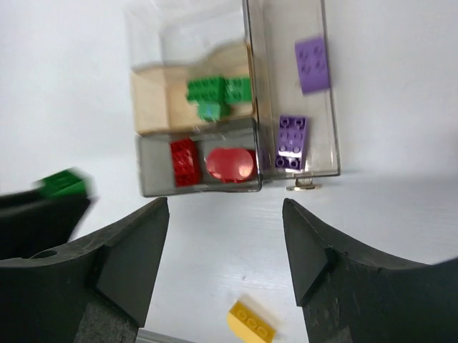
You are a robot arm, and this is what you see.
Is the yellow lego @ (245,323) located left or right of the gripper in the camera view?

Right.

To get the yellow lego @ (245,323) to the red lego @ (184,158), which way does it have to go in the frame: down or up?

Up.

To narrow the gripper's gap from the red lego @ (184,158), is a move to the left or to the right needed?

Left.

